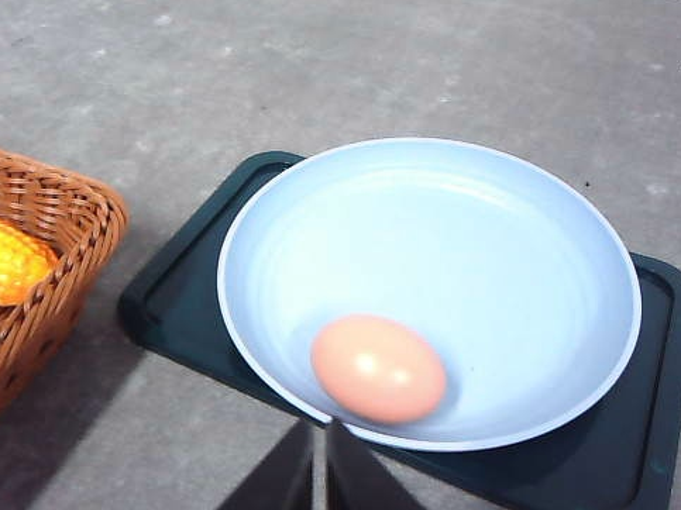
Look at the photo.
Question: The surface at <97, 365> is how far from the surface at <498, 341>?
A. 28.3 cm B. 19.4 cm C. 13.2 cm
Answer: B

Question: In this picture, how far from the camera is the surface at <518, 478>?
A. 15.4 cm B. 5.3 cm C. 26.2 cm D. 9.0 cm
Answer: C

Question: In this picture, how far from the camera is the surface at <231, 469>?
A. 4.7 cm B. 26.8 cm C. 15.0 cm D. 8.4 cm
Answer: B

Question: Camera-to-surface at <10, 37> range?
A. 76.9 cm B. 25.3 cm C. 36.6 cm D. 53.1 cm
Answer: D

Question: distance camera the surface at <97, 365>
A. 18.2 cm B. 6.5 cm C. 30.4 cm D. 10.8 cm
Answer: C

Question: Compute the depth of the surface at <66, 76> in camera coordinates.
A. 48.8 cm B. 99.2 cm C. 201.6 cm D. 24.0 cm
Answer: A

Question: Find the distance between the surface at <109, 200> and the camera.
A. 115.8 cm B. 58.6 cm C. 29.7 cm D. 228.7 cm
Answer: C

